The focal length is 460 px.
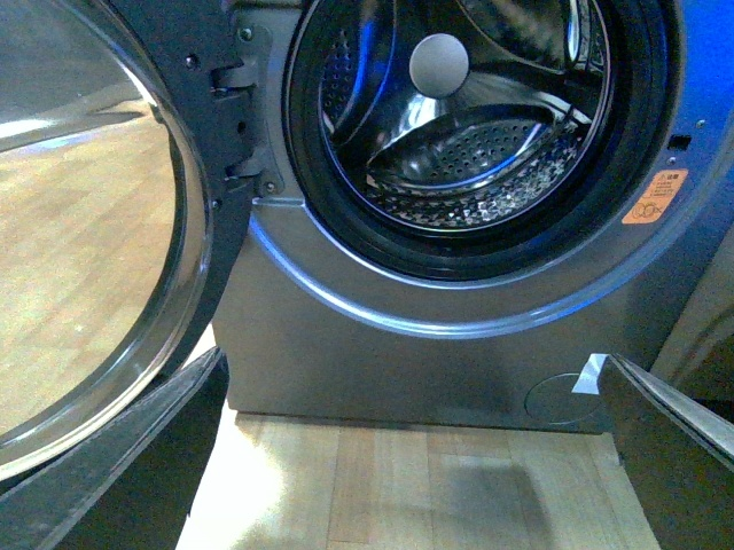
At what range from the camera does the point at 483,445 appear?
0.719 metres

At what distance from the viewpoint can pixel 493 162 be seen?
2.948 feet

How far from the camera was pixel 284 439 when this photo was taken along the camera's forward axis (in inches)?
28.21

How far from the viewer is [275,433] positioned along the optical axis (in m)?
0.724

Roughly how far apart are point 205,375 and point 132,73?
235 mm

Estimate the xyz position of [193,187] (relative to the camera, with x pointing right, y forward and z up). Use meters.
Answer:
(-0.130, 0.341, 0.071)

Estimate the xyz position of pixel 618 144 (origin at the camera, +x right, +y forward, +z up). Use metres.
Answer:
(0.263, 0.474, 0.143)

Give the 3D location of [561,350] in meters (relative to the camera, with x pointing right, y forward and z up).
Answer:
(0.257, 0.602, -0.090)

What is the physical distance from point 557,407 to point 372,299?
0.336 meters

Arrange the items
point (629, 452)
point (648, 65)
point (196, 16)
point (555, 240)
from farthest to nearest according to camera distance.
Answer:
1. point (555, 240)
2. point (648, 65)
3. point (196, 16)
4. point (629, 452)

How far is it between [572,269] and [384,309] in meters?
0.231

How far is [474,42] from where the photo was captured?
2.586 ft

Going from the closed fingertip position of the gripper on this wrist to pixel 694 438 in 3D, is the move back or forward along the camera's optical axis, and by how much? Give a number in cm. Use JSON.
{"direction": "back", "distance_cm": 2.8}

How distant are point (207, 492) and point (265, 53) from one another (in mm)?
567

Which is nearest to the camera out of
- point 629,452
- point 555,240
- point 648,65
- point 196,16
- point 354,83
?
point 629,452

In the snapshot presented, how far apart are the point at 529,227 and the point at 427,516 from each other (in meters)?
0.411

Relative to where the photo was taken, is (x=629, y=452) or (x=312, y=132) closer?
(x=629, y=452)

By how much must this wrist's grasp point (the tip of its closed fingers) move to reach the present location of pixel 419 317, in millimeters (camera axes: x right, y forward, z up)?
(57, 490, -28)

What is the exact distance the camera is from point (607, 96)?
0.480 m

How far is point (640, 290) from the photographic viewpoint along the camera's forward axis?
21.38 inches

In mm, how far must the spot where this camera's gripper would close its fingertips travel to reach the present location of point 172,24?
330

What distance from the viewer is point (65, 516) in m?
0.057

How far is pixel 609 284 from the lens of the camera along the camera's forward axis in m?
0.542

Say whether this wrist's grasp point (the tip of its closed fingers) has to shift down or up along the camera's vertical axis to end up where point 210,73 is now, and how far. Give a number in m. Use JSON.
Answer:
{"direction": "up", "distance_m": 0.192}

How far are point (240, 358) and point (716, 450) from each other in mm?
632

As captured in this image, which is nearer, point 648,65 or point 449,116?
point 648,65

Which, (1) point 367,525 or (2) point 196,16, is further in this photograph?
(1) point 367,525
